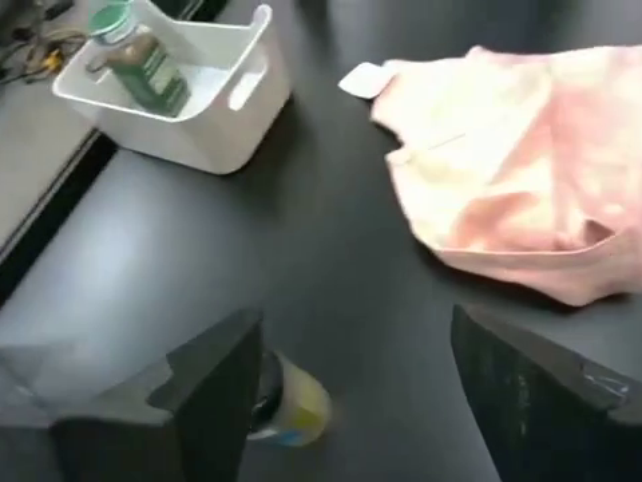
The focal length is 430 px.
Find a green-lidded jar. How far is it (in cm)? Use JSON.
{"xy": [138, 59], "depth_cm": 39.7}
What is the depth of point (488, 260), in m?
0.261
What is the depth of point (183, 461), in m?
0.062
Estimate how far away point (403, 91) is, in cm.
38.3
